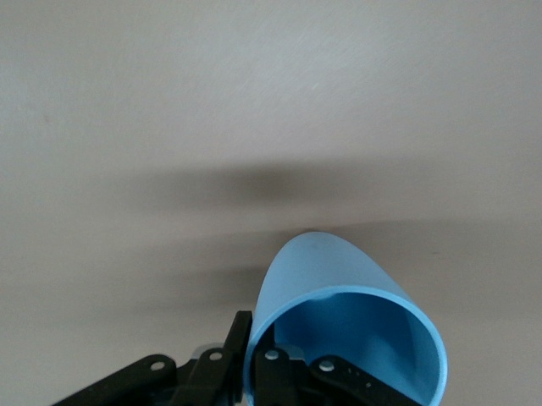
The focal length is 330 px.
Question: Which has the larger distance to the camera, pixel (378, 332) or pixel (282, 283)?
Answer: Pixel (378, 332).

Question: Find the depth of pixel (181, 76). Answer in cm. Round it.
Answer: 20 centimetres.

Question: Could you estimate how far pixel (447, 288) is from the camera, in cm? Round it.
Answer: 24 centimetres.

